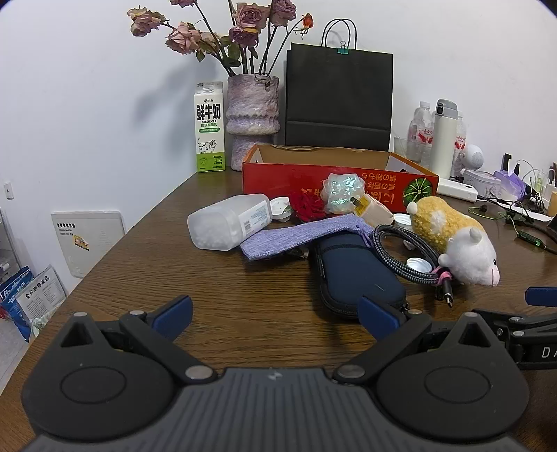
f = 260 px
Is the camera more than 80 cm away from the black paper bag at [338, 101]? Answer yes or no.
No
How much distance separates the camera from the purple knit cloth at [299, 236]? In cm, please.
Around 25.0 cm
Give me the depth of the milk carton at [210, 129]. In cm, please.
Around 59.6 cm
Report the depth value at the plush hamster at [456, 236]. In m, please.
Around 0.196 m
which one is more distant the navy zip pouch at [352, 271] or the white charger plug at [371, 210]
The white charger plug
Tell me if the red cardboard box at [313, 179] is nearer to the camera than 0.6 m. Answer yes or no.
Yes
